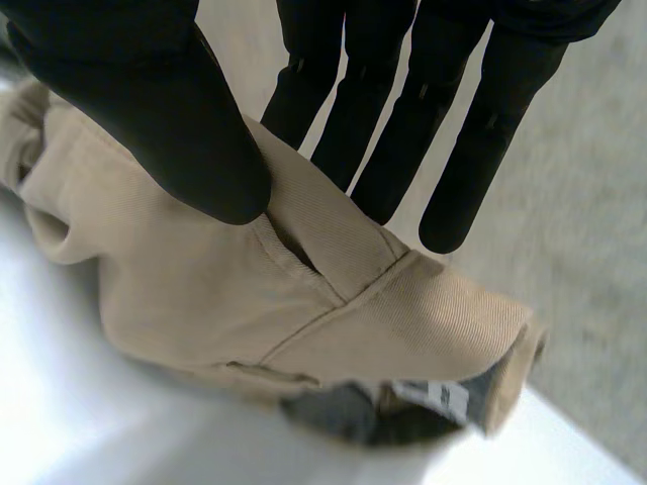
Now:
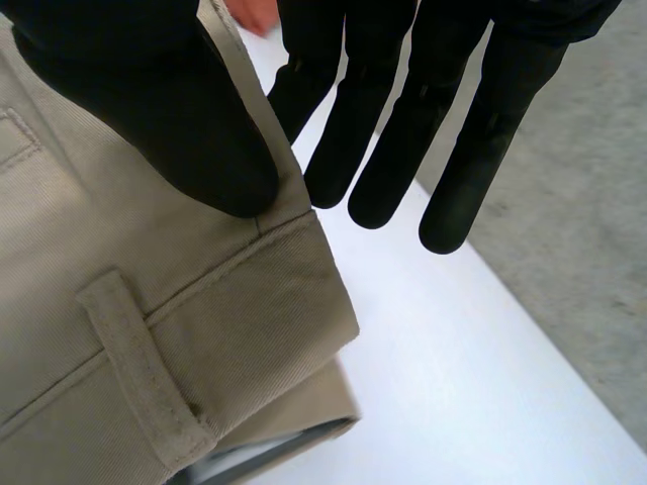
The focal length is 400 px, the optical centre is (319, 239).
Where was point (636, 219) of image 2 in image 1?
[581, 244]
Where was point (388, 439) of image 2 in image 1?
out of view
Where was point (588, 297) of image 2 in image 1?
[558, 333]
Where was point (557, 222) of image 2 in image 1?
[507, 260]
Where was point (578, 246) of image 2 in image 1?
[534, 280]
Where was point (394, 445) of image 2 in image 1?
out of view
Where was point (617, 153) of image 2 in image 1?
[545, 181]
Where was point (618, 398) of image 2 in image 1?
[618, 441]
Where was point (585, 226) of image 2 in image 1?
[535, 259]
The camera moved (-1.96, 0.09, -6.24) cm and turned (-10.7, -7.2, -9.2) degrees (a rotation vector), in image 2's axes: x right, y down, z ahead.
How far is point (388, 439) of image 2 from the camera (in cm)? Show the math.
Match in image 1: out of view, so can't triangulate
Depth by eye ~ 29.3 cm
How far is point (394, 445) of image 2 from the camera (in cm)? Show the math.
Match in image 1: out of view, so can't triangulate
Depth by eye ~ 29.2 cm
